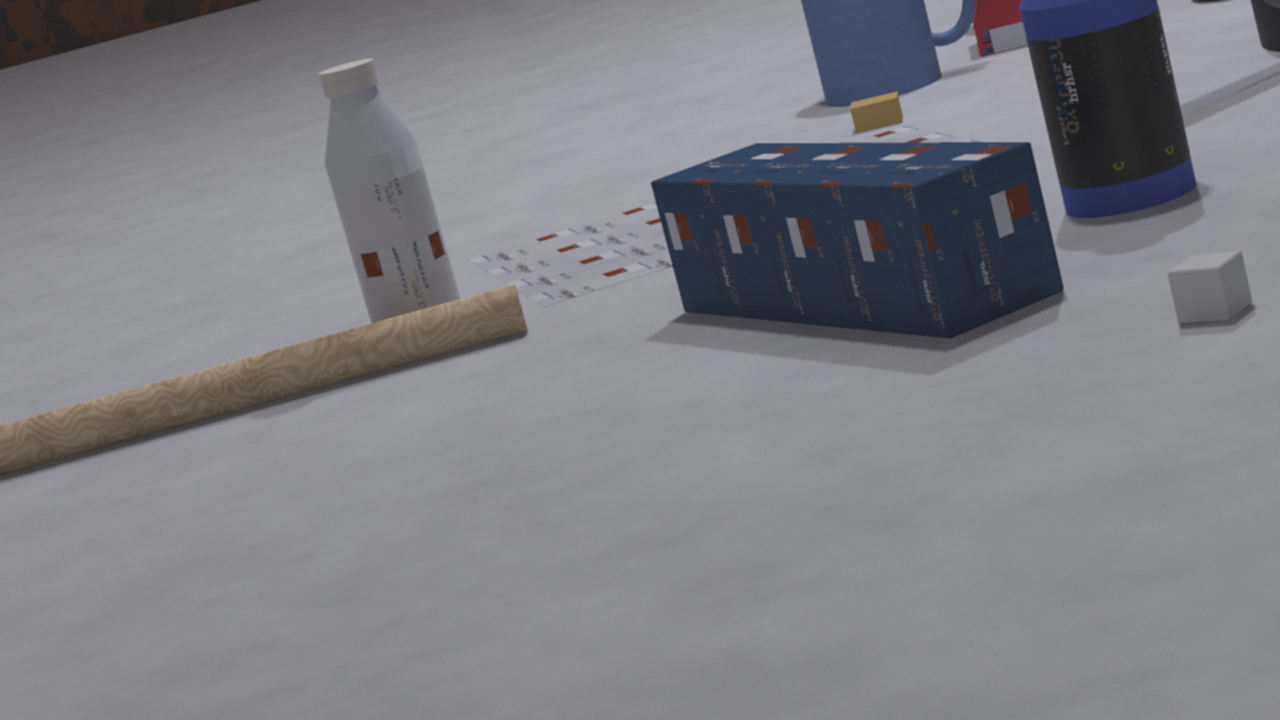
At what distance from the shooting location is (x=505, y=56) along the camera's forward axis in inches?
107.94

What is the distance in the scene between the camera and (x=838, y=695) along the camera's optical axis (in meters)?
0.774

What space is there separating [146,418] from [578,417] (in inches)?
11.65

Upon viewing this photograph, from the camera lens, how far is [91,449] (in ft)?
4.514

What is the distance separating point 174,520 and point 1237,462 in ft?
1.679

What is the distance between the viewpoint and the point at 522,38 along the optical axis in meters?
2.876

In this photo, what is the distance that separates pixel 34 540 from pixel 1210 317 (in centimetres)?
54.4

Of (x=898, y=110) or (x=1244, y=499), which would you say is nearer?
(x=1244, y=499)

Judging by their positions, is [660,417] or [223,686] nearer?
[223,686]

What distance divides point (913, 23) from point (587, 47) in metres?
0.840

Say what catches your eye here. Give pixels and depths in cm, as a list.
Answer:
- bottle (383, 198): 139.5 cm
- box (862, 234): 117.1 cm

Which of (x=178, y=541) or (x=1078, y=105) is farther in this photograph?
(x=1078, y=105)

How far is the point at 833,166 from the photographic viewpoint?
4.007ft

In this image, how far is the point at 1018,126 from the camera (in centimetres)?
159.0

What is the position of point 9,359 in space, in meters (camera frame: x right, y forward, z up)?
(-0.412, 1.722, 0.000)

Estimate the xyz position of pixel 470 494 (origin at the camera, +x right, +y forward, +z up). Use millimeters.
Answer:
(-71, 1099, -56)

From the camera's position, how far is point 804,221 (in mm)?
1207

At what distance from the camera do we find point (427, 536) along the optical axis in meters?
1.054
